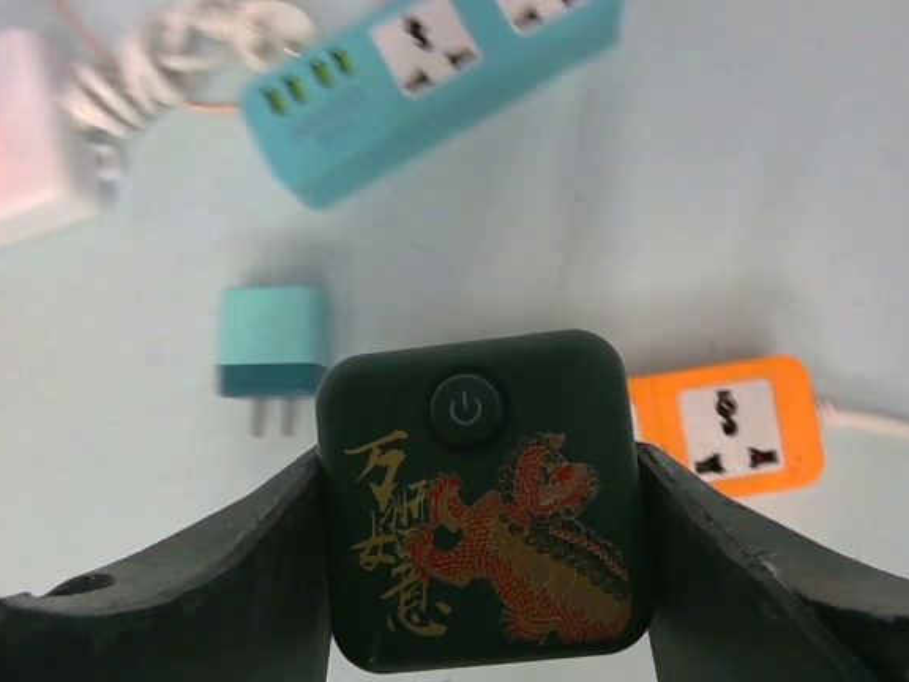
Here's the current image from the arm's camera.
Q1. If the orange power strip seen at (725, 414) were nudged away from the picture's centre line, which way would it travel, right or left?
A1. Right.

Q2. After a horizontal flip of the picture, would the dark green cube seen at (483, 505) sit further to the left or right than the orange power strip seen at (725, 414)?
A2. Right.

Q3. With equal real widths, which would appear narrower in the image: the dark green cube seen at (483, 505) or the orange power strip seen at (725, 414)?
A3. The orange power strip.

